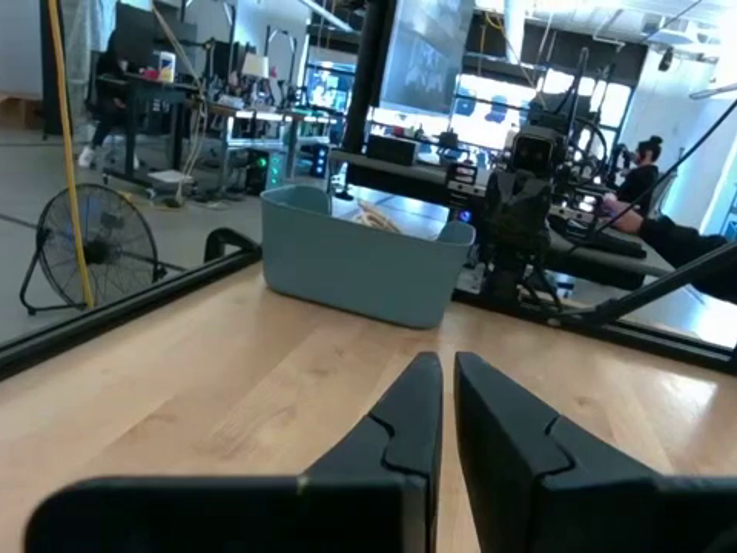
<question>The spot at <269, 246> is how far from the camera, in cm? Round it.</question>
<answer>64 cm</answer>
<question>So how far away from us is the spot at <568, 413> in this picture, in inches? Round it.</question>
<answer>19 in</answer>
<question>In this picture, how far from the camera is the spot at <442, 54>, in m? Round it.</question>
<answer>1.38 m</answer>
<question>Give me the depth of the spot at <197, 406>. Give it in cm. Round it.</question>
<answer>40 cm</answer>
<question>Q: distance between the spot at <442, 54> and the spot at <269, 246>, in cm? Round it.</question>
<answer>100 cm</answer>
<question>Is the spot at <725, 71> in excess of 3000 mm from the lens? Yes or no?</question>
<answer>yes</answer>
